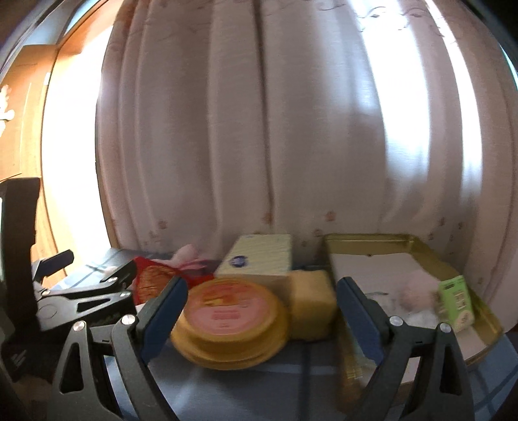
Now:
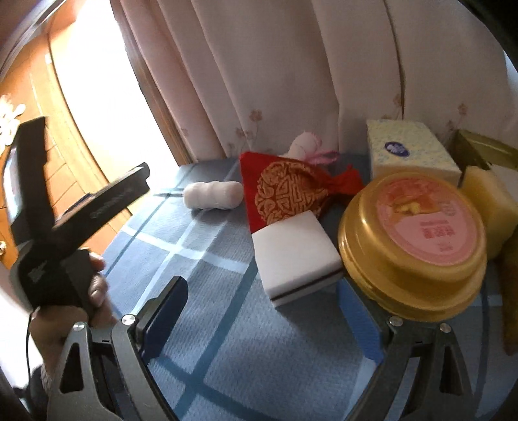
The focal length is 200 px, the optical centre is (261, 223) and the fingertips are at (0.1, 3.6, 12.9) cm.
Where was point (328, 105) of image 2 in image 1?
[212, 223]
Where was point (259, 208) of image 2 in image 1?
[139, 292]
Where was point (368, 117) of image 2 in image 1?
[242, 232]
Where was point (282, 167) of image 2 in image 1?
[155, 269]
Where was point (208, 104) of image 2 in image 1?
[133, 208]
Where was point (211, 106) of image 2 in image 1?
[135, 210]
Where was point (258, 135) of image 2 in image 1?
[163, 239]
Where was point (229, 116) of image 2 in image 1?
[146, 222]
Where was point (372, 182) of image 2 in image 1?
[199, 285]
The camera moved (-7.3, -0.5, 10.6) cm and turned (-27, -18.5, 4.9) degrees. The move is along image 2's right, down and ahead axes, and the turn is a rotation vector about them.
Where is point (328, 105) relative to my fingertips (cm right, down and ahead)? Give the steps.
In image 1: (212, 223)
Lens distortion: too large to triangulate
Estimated depth ≈ 22.2 cm
Right of the camera ≈ 8.9 cm
Down from the camera ≈ -15.8 cm
From the fingertips = (right, down, depth) − fingertips = (8.9, -15.8, 22.2) − (0.1, 3.6, 12.9) = (8.8, -19.4, 9.3) cm
Between the fingers? no
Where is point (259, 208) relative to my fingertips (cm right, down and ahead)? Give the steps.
In image 1: (139, 292)
Lens distortion: too large to triangulate
Estimated depth ≈ 16.5 cm
Right of the camera = (x − centre x) × depth ÷ focal length = (259 − 261) × 16.5 ÷ 200 = -0.2 cm
Down from the camera = (y − centre y) × depth ÷ focal length = (208 − 223) × 16.5 ÷ 200 = -1.2 cm
From the fingertips = (right, down, depth) − fingertips = (-0.2, -1.2, 16.5) − (0.1, 3.6, 12.9) = (-0.3, -4.8, 3.6) cm
Between the fingers? no
